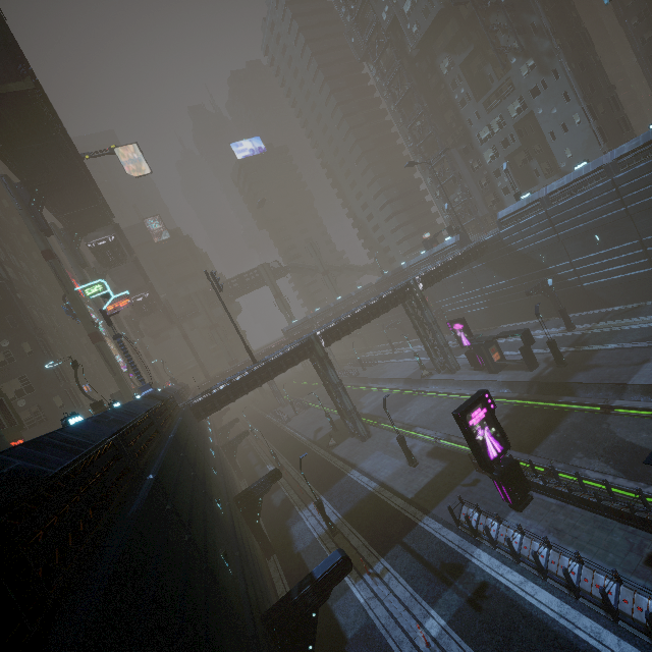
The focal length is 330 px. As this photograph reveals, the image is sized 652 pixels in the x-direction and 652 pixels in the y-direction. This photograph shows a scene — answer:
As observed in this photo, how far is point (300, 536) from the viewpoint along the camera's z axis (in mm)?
23562

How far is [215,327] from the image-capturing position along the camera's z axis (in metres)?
72.4

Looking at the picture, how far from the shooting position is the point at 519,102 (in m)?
44.2

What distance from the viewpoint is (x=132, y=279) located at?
55.9m

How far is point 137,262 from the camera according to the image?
54.4 meters

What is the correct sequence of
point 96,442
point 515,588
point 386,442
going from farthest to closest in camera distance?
1. point 386,442
2. point 515,588
3. point 96,442

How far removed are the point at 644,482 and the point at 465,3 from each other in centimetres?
5419

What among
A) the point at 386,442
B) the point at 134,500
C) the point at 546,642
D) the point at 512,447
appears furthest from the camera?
the point at 386,442

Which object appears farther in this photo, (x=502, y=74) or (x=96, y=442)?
(x=502, y=74)

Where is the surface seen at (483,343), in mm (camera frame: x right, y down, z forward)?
(15450, 1750, 32000)

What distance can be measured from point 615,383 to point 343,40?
3504 inches

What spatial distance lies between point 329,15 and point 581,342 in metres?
88.2

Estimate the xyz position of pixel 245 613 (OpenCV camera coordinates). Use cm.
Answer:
(-271, 961, 1089)

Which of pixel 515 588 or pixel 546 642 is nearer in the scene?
pixel 546 642

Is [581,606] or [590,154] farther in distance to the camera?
[590,154]

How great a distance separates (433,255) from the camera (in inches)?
2000

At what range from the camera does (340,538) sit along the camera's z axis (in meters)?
21.2

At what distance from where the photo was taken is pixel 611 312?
3241 centimetres

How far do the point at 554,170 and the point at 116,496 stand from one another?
62.0 m

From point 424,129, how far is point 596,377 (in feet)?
162

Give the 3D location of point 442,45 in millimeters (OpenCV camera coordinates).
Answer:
(17477, -42051, 48844)

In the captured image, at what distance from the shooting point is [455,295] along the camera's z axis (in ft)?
165

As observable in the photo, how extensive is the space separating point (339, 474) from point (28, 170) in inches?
1591
